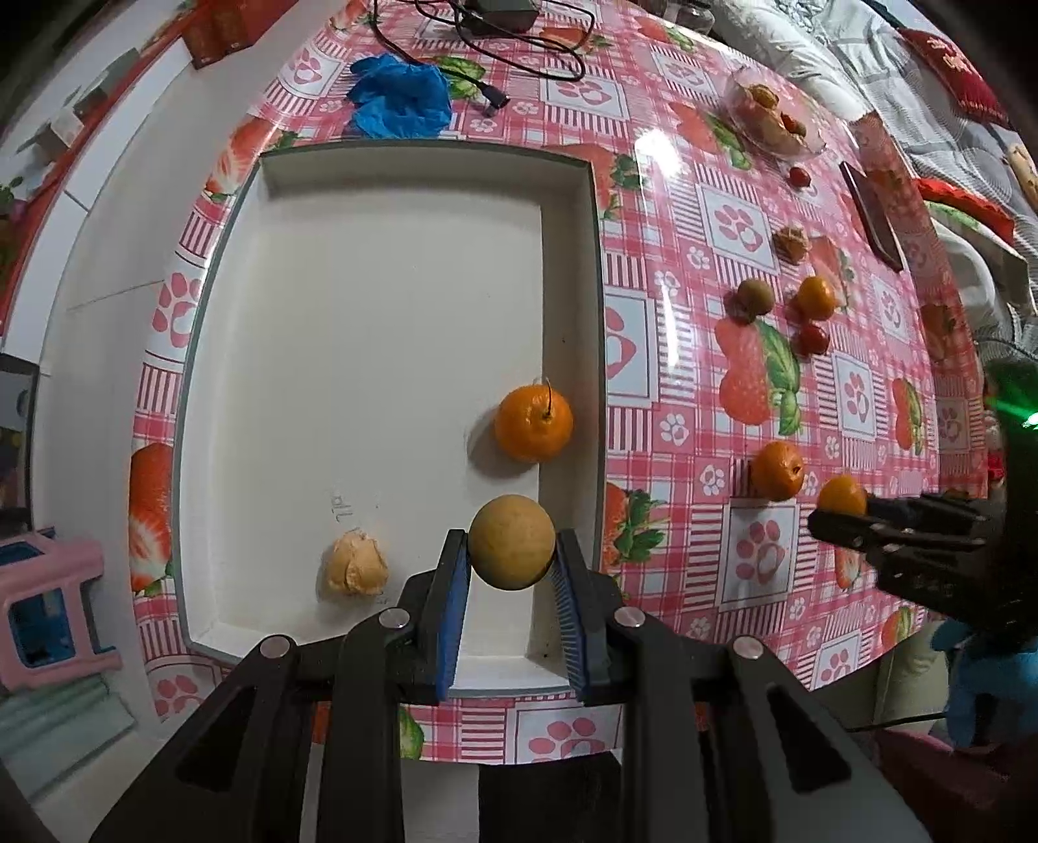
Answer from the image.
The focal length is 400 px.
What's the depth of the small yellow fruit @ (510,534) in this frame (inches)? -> The camera is 4.3 in from the small yellow fruit @ (510,534).
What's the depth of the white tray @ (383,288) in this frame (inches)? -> The camera is 8.6 in from the white tray @ (383,288).
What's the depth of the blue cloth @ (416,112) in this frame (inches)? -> The camera is 8.9 in from the blue cloth @ (416,112).
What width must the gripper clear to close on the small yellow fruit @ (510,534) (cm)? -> It measures about 2.5 cm.
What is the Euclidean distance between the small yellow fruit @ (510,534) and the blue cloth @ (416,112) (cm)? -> Somewhere around 31.1 cm.
